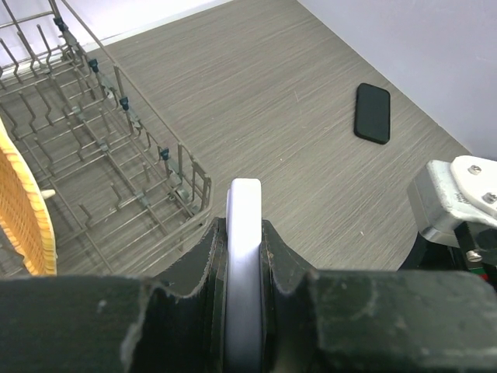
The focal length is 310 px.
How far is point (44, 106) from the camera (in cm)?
52.4
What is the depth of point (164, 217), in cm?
47.8
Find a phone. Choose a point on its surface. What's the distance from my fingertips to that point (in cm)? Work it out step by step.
Where the fingertips would meet: pixel (242, 225), depth ≈ 14.9 cm
Phone: pixel (371, 123), depth ≈ 63.2 cm
Ahead = object depth - fingertip depth = 63.2 - 14.9 = 48.3 cm
Right of the fingertips ≈ 25.8 cm
Down from the fingertips ≈ -15.2 cm
Distance = √(ahead² + right² + down²) = √(48.3² + 25.8² + (-15.2)²) = 56.8 cm
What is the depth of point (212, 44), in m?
0.669
